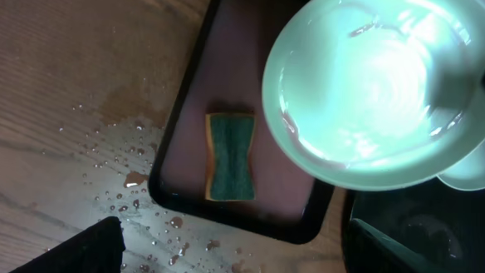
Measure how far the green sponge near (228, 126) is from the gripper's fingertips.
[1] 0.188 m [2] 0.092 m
1
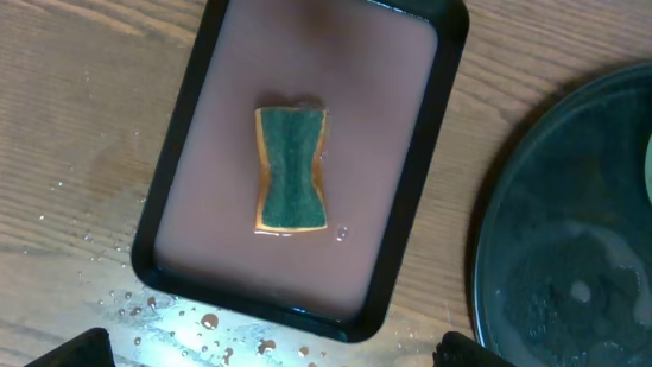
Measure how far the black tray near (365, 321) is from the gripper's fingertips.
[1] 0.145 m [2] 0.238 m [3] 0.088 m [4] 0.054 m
2
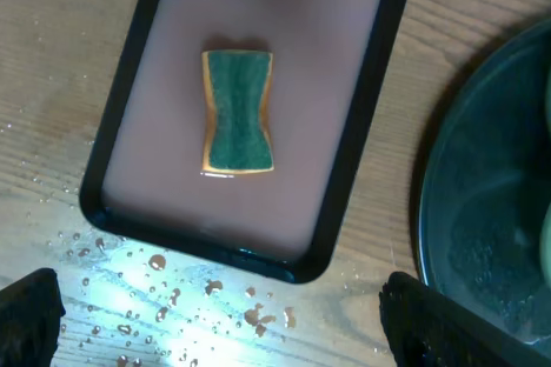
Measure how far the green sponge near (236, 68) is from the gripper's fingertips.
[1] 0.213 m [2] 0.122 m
1
